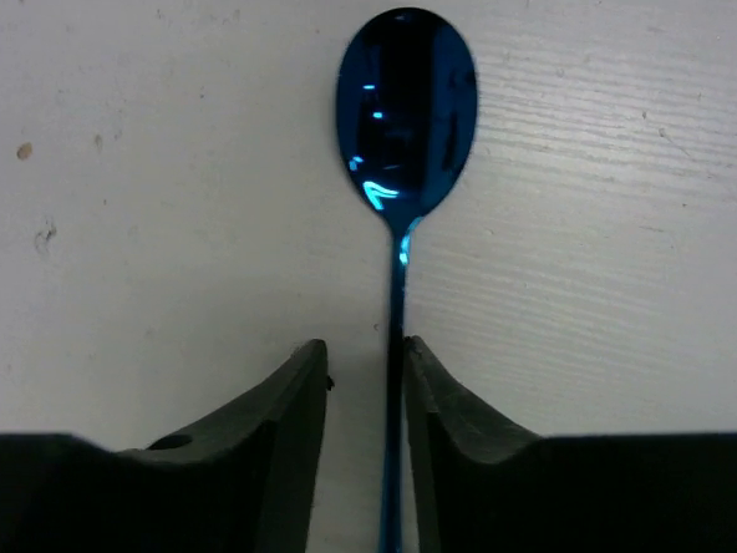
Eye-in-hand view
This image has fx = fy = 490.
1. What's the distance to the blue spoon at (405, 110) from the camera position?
14.1 cm
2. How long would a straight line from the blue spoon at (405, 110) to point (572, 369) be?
9.2 cm
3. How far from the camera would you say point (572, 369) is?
14.8 cm
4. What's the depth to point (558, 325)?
14.8 cm
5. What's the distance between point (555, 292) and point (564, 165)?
3.8 cm
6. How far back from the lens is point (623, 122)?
14.2 cm
